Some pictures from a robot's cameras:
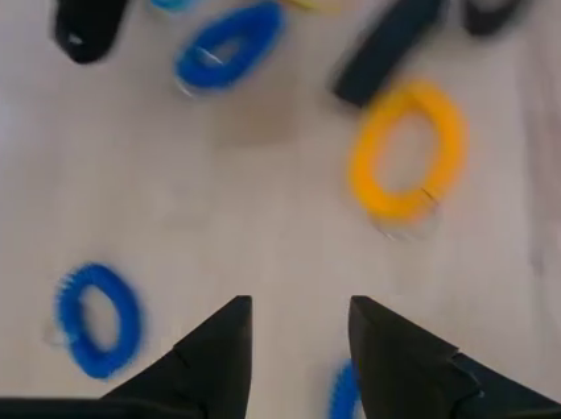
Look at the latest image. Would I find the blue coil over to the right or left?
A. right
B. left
B.
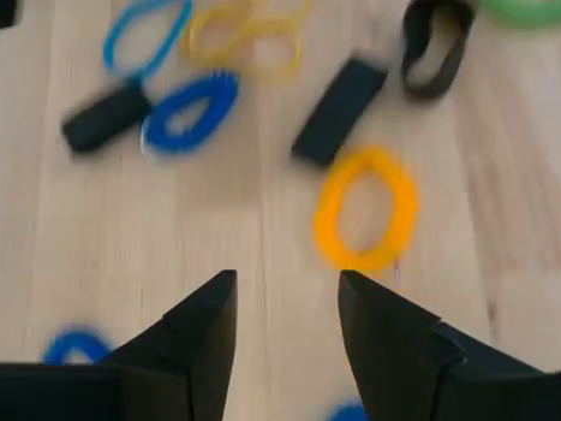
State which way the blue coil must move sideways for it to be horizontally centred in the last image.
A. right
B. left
A.
